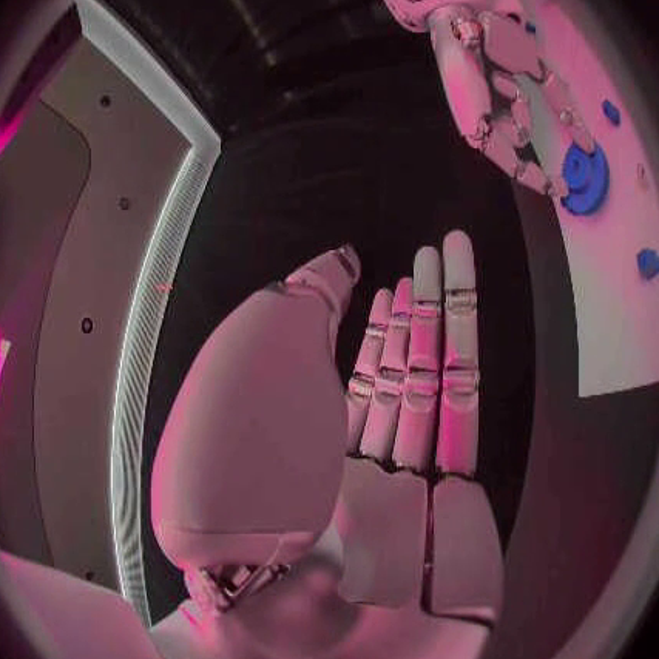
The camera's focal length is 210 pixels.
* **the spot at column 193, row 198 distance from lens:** 1092 mm
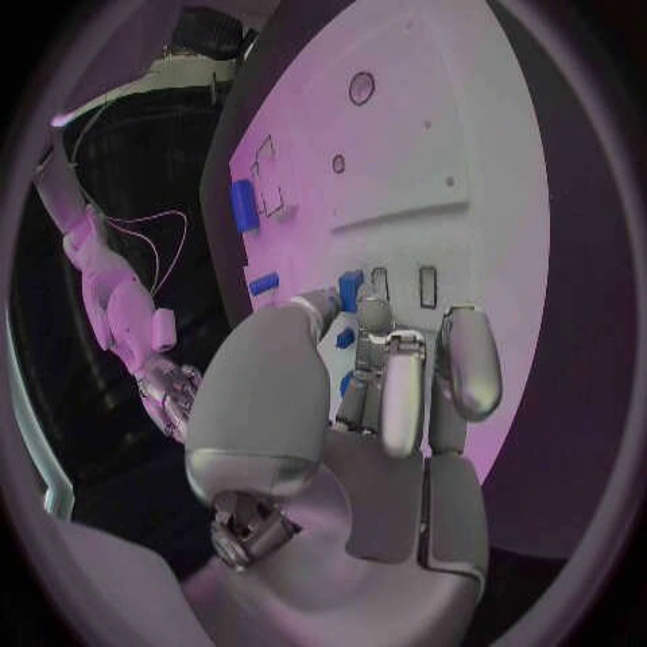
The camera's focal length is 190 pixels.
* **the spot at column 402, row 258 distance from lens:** 116 mm
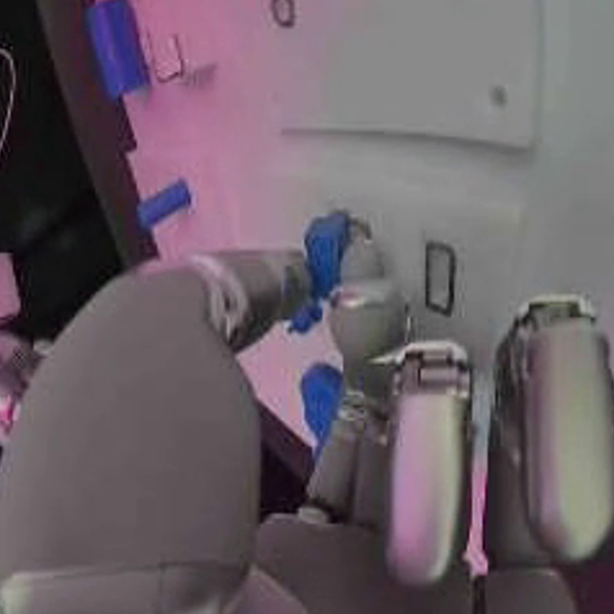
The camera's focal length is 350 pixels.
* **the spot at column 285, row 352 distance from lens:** 259 mm
